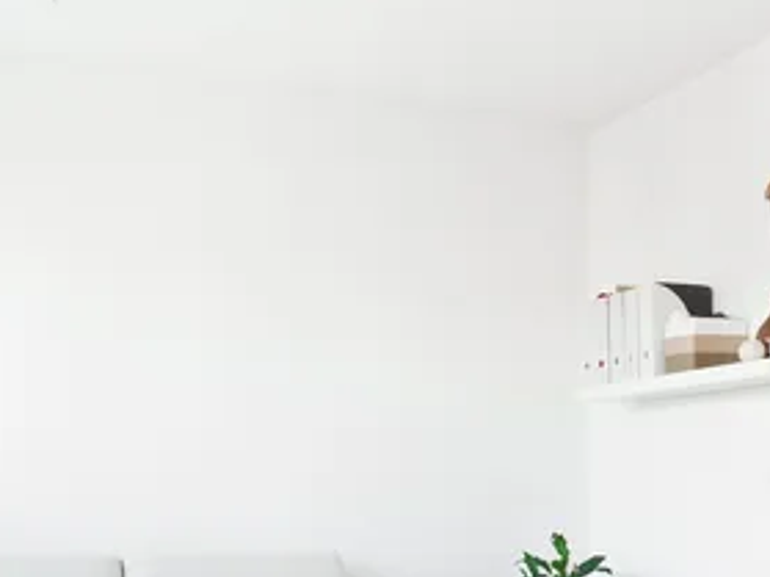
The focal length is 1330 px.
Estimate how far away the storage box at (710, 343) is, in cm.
457.0
